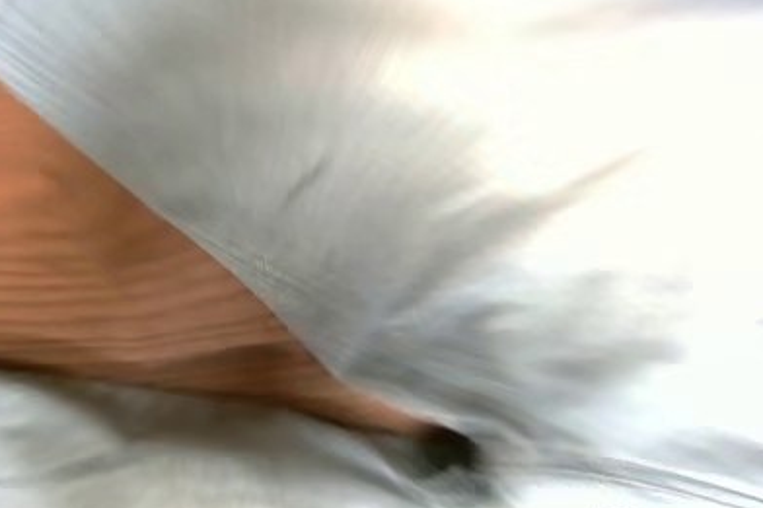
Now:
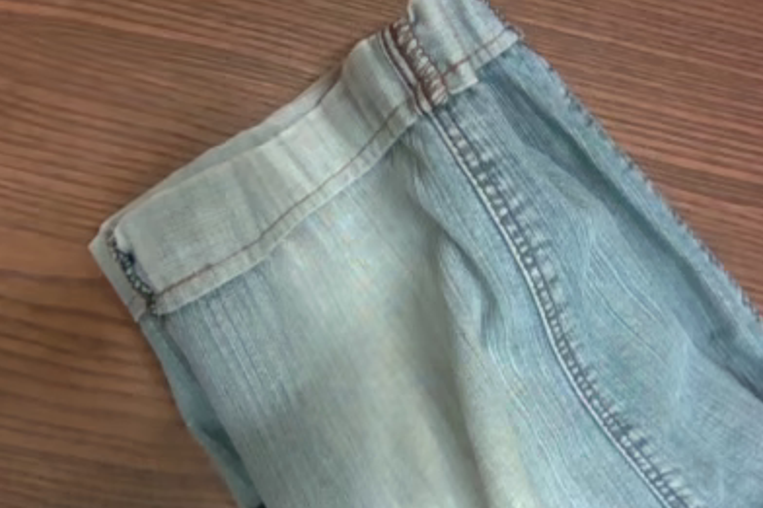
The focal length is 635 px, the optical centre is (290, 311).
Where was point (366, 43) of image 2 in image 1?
out of view
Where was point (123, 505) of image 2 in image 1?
[132, 389]
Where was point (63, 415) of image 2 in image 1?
[61, 327]
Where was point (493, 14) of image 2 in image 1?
out of view
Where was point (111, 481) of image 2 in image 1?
[117, 372]
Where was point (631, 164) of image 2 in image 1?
out of view
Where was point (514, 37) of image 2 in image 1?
out of view
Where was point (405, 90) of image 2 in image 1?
out of view
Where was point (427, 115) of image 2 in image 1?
out of view
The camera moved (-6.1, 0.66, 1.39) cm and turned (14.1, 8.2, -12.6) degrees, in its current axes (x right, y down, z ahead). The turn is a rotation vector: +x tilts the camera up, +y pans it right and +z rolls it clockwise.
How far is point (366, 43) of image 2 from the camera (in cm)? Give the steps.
In image 1: out of view, so can't triangulate
Estimated depth ≈ 25.7 cm
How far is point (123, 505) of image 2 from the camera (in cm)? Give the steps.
In image 1: (132, 389)
Lens distortion: small
Without the rotation = (132, 389) rotated by (-14.1, -8.2, 12.6) degrees = (-14, 511)
Shift in x = -14 − 123 = -137 px
Pixels from centre = -14 − 290 = -304 px
Depth = (focal length × move right − pixels from centre × move ahead) ÷ shift = (635 × (-6.1) − (-304) × 1.39) ÷ (-137) = (-3873.5 − (-422.56)) ÷ (-137) = -3450.94 ÷ (-137) = 25.2 cm
